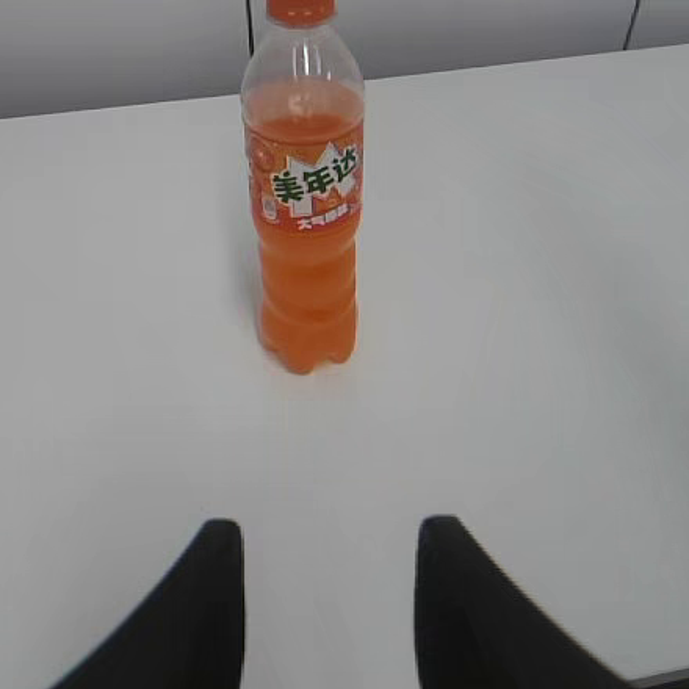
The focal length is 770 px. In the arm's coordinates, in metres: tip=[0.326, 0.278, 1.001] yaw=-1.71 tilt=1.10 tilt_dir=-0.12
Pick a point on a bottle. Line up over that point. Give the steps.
Bottle: pixel (304, 90)
Going straight down, the gripper lands: below the picture
Offset right in the picture ≈ -0.012 m
Offset up in the picture ≈ 0.268 m
Picture right, in the arm's axes = (cos(yaw), sin(yaw)) = (cos(-1.71), sin(-1.71)) = (-0.139, -0.990)
Picture up, in the arm's axes = (-sin(yaw), cos(yaw)) = (0.990, -0.139)
Move = offset right × picture right + offset up × picture up = -0.012 × (-0.139, -0.990) + 0.268 × (0.990, -0.139) = (0.267, -0.025) m
New position = tip + move = (0.326, 0.278) + (0.267, -0.025) = (0.593, 0.253) m
Length of the move = √(0.267² + (-0.025)²) = 0.268 m
Already lined up (within 0.02 m)? 0.268 ≥ 0.02, so no
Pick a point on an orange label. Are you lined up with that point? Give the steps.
Orange label: pixel (304, 183)
Going straight down, the gripper lands: below the picture
Offset right in the picture ≈ -0.014 m
Offset up in the picture ≈ 0.258 m
Picture right, in the arm's axes = (cos(yaw), sin(yaw)) = (cos(-1.71), sin(-1.71)) = (-0.139, -0.990)
Picture up, in the arm's axes = (-sin(yaw), cos(yaw)) = (0.990, -0.139)
Move = offset right × picture right + offset up × picture up = -0.014 × (-0.139, -0.990) + 0.258 × (0.990, -0.139) = (0.257, -0.022) m
New position = tip + move = (0.326, 0.278) + (0.257, -0.022) = (0.583, 0.256) m
Length of the move = √(0.257² + (-0.022)²) = 0.258 m
Lined up (within 0.02 m)? 0.258 ≥ 0.02, so no
